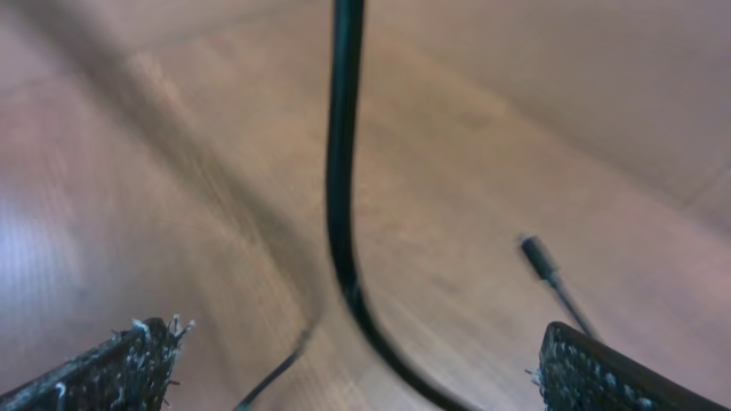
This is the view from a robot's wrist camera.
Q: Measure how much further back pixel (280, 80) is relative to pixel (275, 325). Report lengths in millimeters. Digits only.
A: 256
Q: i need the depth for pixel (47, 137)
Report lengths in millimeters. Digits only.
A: 504
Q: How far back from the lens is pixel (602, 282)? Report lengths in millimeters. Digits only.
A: 328
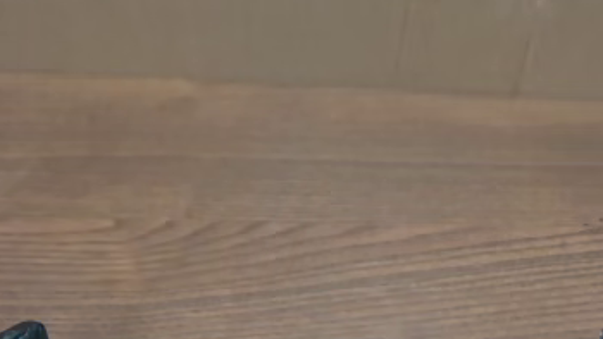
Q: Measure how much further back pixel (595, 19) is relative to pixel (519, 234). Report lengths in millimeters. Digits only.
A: 191
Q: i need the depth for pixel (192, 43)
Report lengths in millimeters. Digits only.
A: 601
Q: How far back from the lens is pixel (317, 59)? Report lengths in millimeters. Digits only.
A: 615
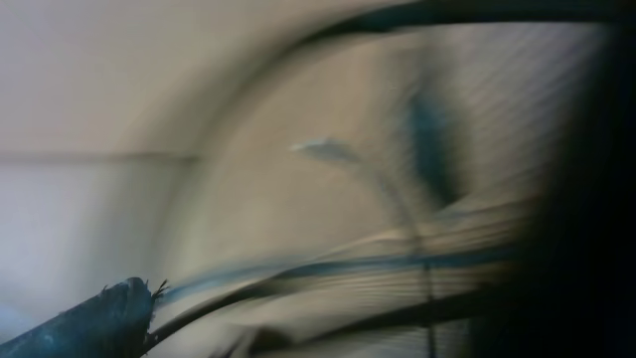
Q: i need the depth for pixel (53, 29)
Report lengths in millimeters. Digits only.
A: 393
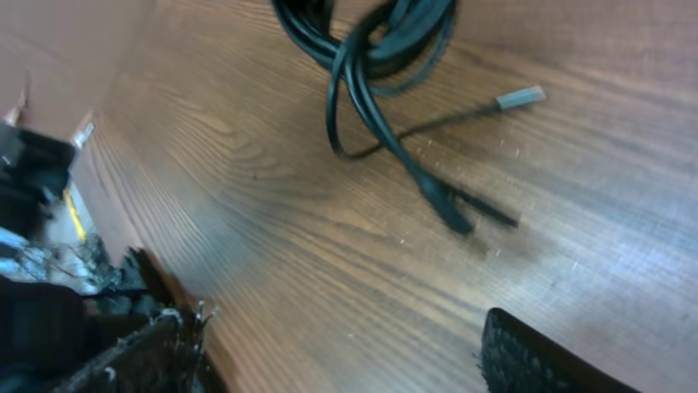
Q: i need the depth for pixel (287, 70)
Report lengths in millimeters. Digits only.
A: 406
